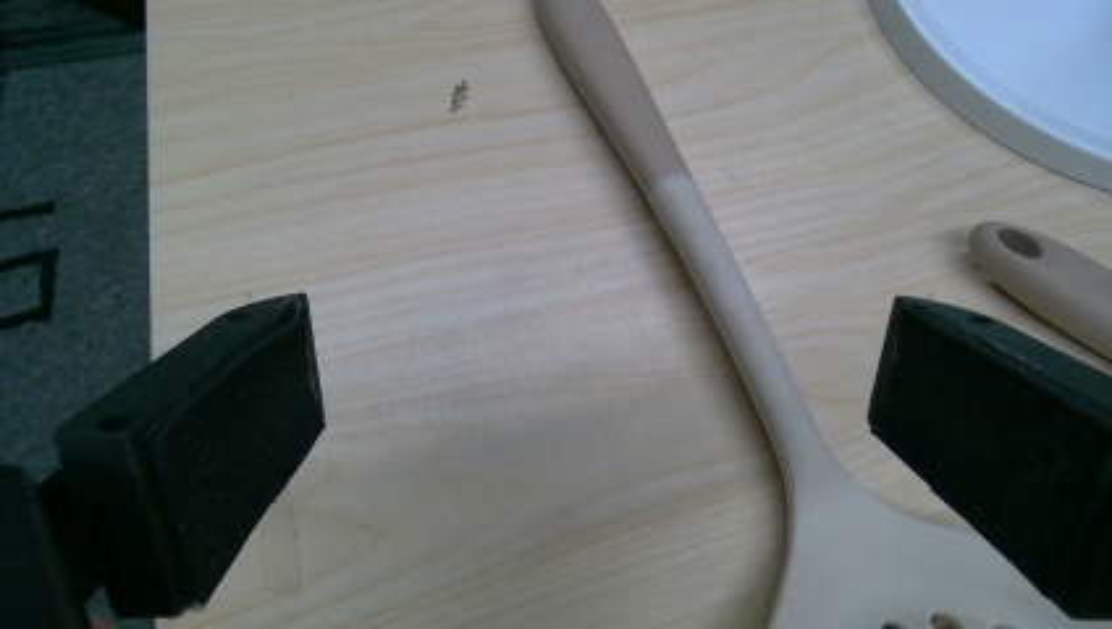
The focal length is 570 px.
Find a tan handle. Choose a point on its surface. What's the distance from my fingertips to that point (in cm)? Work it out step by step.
Where the fingertips would meet: pixel (607, 347), depth ≈ 11.2 cm
Tan handle: pixel (578, 24), depth ≈ 20.6 cm
Forward = object depth − fingertip depth = 20.6 − 11.2 = 9.4 cm
Right of the fingertips ≈ -0.1 cm
Down from the fingertips ≈ -11.2 cm
Total distance = √(forward² + right² + down²) = √(9.4² + (-0.1)² + (-11.2)²) = 14.6 cm
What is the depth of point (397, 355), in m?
0.17
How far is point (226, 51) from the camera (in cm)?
21.4
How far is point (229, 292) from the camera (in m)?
0.18
